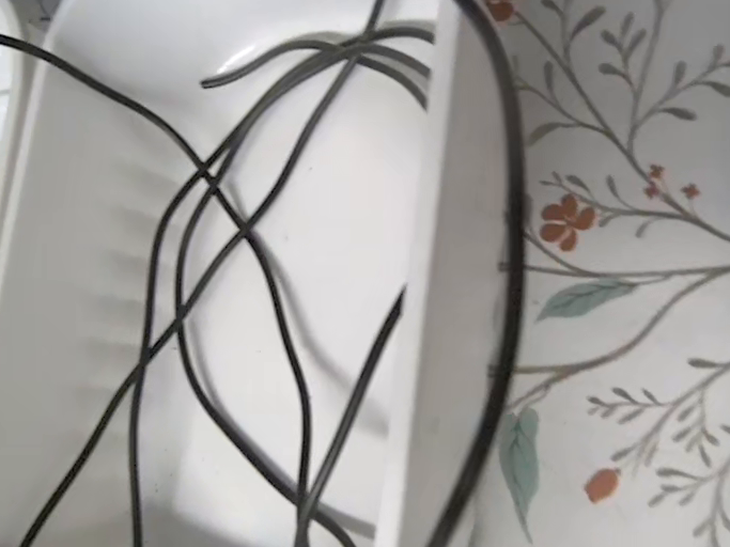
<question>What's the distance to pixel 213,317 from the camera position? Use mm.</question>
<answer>275 millimeters</answer>
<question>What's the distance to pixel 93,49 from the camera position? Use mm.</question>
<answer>257 millimeters</answer>
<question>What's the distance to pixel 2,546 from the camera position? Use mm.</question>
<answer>245 millimeters</answer>
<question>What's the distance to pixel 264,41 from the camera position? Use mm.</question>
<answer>269 millimeters</answer>
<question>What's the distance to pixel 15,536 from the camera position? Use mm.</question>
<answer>248 millimeters</answer>
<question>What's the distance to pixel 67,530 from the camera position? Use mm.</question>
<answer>260 millimeters</answer>
